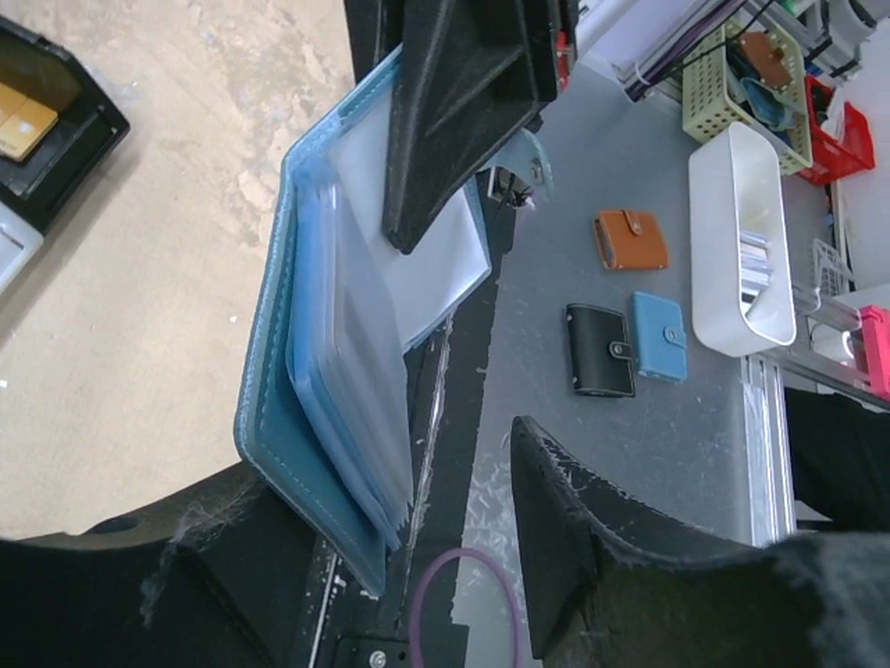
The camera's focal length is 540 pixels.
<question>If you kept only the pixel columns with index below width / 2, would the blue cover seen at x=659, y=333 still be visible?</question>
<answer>no</answer>
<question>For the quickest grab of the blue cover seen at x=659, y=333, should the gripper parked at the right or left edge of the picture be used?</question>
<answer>right</answer>
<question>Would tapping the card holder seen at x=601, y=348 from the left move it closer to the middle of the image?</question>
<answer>no</answer>
